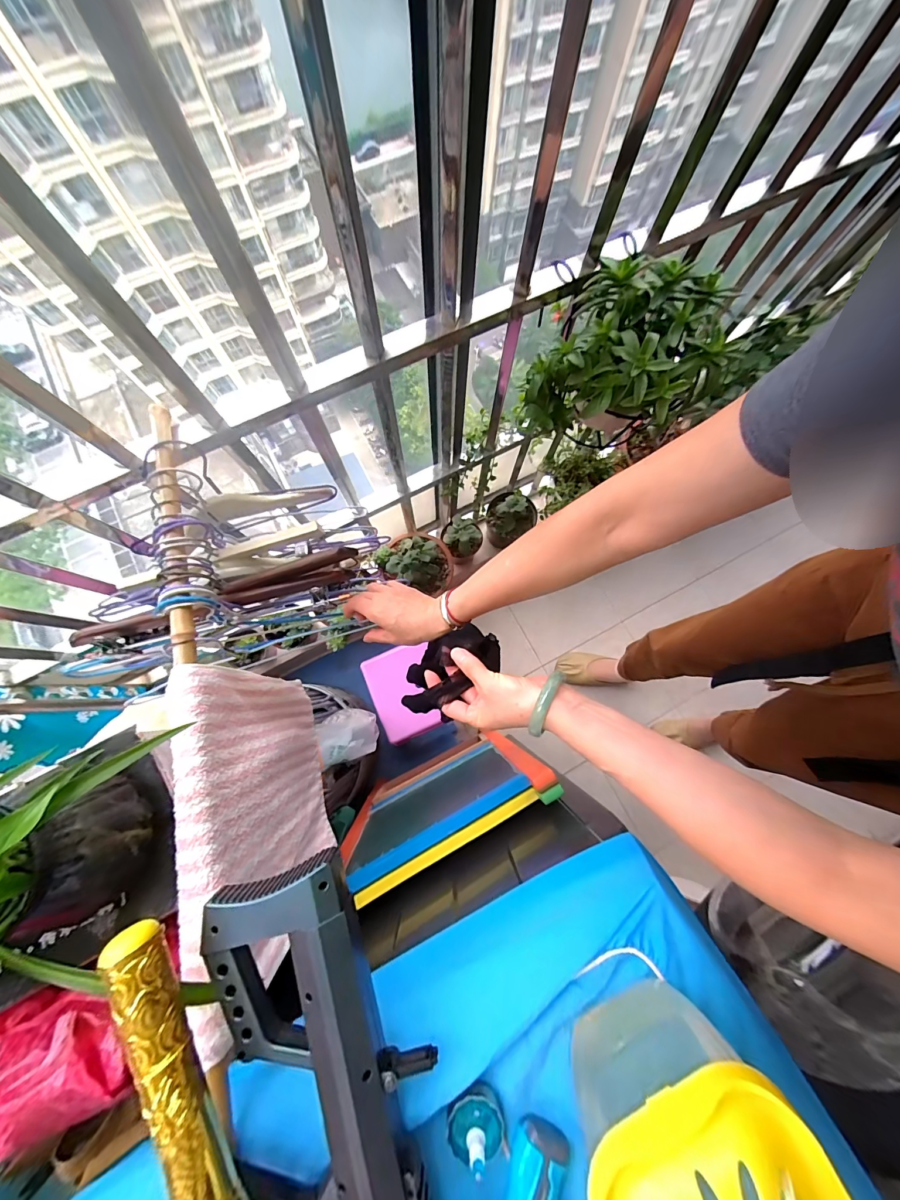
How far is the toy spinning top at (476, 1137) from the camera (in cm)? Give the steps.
Endpoints: (479, 1081), (479, 1181)
Actual size ~ 6.9 cm
Size in the image = 1181 - 1081 = 100 px
Focal length ~ 380 px
Distance = focal length * actual size / size in the image = 380 * 6.9 / 100 = 26.2 cm
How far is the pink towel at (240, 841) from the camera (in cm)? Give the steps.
Endpoints: (191, 664), (217, 1065)
Actual size ~ 46.1 cm
Size in the image = sqrt((217 - 191)**2 + (1065 - 664)**2) = 402 px
Distance = focal length * actual size / size in the image = 380 * 46.1 / 402 = 43.6 cm
